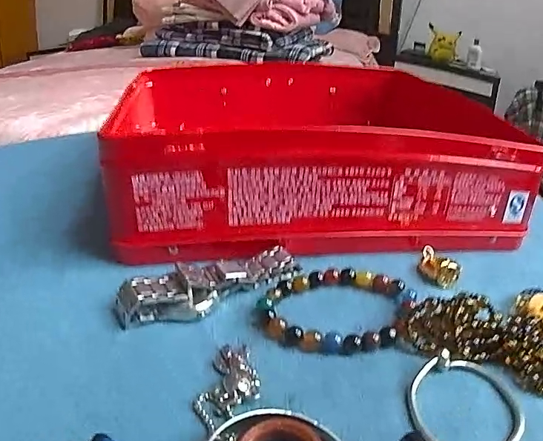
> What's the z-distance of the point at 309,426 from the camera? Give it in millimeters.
130 mm from the camera.
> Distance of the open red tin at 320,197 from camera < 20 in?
yes
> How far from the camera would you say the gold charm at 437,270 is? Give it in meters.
0.214 m.
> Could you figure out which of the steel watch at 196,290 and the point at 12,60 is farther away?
My answer is the point at 12,60.
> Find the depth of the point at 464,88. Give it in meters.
I'd estimate 1.845 m.
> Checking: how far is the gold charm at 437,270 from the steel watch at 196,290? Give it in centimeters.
Roughly 11.6 cm in a straight line.
